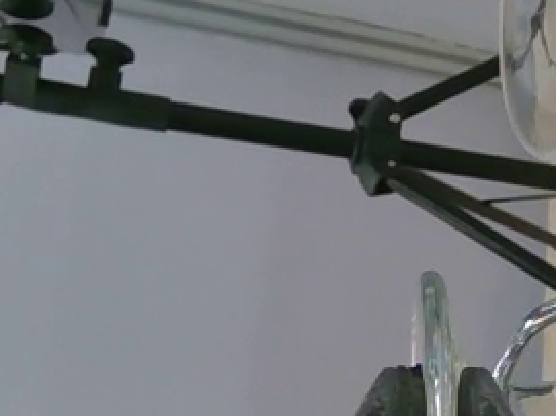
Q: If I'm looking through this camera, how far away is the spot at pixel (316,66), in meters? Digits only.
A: 0.930
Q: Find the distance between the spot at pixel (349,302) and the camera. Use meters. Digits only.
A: 0.887
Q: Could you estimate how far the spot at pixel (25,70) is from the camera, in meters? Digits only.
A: 0.542
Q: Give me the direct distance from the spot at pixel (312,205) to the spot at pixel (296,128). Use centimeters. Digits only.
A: 33.0
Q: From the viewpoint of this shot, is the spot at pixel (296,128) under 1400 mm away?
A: yes
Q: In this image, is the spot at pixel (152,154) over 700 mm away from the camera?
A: yes
